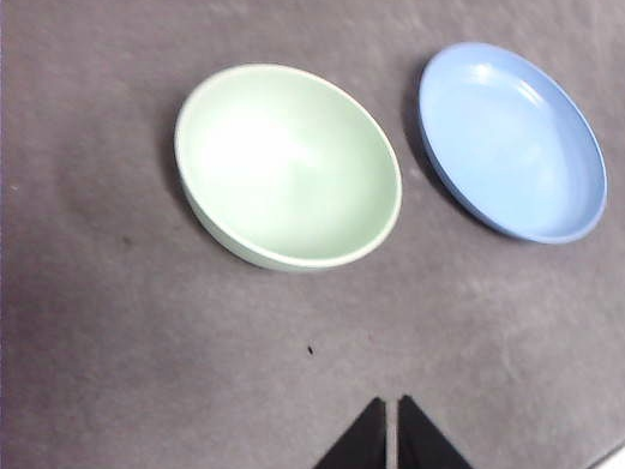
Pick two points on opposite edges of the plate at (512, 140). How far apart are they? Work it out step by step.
True span ≈ 20.1 cm
Edges: (435, 54), (583, 235)
Apparent span = √((583 − 435)² + (235 − 54)²) = 234 px
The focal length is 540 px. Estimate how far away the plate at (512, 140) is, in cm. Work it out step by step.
Depth = focal length × true span / apparent span = 540 × 20.1 / 234 = 46.4 cm
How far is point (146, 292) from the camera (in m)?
0.311
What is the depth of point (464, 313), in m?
0.411
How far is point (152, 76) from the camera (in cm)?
36.6
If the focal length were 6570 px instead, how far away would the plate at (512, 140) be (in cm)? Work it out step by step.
Depth = focal length × true span / apparent span = 6570 × 20.1 / 234 = 564.3 cm
